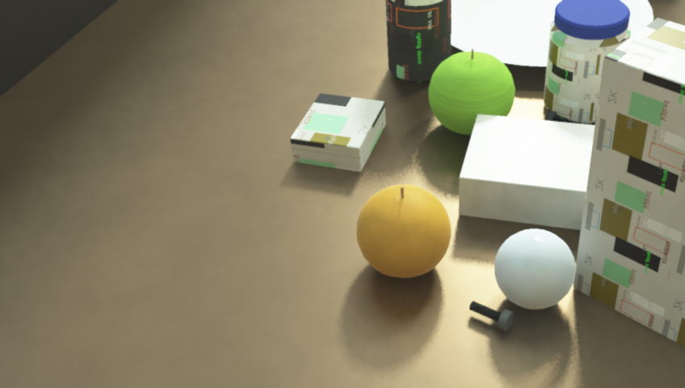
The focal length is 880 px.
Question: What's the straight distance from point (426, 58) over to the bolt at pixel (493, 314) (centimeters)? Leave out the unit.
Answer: 35.3

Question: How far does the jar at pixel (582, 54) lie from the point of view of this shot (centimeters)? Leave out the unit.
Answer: 82.3

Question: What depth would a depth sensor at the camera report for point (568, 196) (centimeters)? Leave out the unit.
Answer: 73.5

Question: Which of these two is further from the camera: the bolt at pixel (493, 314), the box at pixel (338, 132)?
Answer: box

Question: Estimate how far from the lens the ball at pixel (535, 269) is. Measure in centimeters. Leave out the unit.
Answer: 64.7

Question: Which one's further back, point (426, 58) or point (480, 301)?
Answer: point (426, 58)

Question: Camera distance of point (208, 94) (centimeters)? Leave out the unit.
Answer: 96.9

